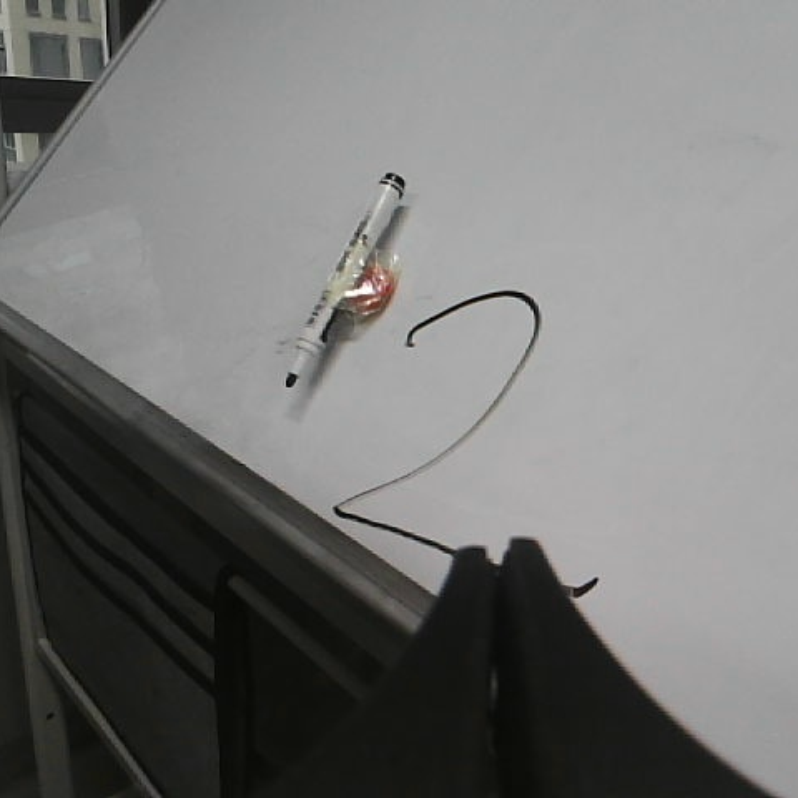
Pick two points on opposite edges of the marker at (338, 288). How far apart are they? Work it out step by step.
Real span ≈ 13.6 cm
Edge pixels: (287, 386), (398, 176)
Span in pixels = sqrt((398 - 287)^2 + (386 - 176)^2) = 238 px
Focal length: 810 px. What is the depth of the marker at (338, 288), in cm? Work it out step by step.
Depth = focal length * real span / span in pixels = 810 * 13.6 / 238 = 46.3 cm
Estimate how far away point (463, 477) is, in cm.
38.3
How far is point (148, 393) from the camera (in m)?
0.537
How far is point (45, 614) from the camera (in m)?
0.888
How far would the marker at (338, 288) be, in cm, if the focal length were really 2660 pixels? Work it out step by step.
Depth = focal length * real span / span in pixels = 2660 * 13.6 / 238 = 152.0 cm
